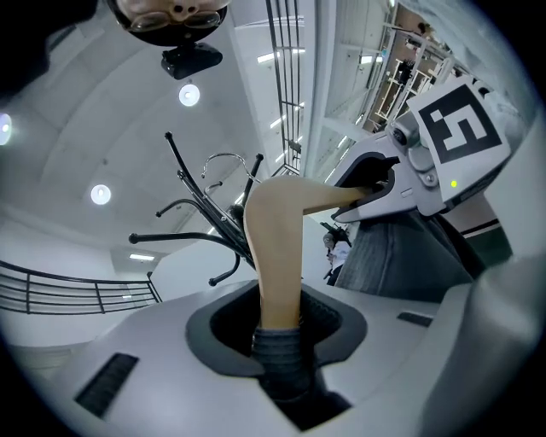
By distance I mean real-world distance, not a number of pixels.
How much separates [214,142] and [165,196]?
9.435 ft

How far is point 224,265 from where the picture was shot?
7.998 feet

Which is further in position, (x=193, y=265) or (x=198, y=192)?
(x=193, y=265)

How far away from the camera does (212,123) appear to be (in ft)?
12.58

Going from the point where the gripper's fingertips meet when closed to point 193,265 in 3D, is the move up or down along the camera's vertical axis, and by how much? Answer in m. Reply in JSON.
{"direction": "down", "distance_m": 0.960}

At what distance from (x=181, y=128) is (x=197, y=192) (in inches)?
193.21

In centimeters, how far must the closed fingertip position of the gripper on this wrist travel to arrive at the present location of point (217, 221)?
24.9

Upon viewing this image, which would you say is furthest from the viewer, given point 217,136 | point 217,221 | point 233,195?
point 233,195

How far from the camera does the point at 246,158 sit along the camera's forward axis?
631.9 cm

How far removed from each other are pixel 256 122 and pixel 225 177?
296.2cm

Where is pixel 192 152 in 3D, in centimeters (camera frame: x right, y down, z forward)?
(-302.3, -249.4, 404.0)

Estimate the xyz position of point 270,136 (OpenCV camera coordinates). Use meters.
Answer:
(-0.132, -4.327, 6.046)

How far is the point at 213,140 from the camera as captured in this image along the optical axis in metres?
4.39

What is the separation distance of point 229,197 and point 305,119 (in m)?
5.76

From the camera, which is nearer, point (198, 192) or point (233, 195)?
point (198, 192)

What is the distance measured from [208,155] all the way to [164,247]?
14.693 feet

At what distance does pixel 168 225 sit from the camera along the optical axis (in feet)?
16.02

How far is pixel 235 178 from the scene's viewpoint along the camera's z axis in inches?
262.24

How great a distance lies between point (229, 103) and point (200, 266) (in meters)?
5.41

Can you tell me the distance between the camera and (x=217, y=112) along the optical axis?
11.978ft

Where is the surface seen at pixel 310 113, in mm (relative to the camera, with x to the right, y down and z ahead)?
(847, -2451, 2426)

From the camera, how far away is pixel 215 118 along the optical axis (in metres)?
3.79

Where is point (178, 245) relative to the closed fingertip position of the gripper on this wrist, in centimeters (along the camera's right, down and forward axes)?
(-472.4, 126.5, 541.5)

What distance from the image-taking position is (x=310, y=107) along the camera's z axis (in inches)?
90.41

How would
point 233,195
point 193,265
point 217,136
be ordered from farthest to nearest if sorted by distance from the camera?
1. point 233,195
2. point 217,136
3. point 193,265

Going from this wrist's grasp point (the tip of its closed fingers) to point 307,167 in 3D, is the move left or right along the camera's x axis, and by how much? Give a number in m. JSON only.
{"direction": "right", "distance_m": 1.226}

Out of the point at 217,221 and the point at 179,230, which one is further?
the point at 179,230
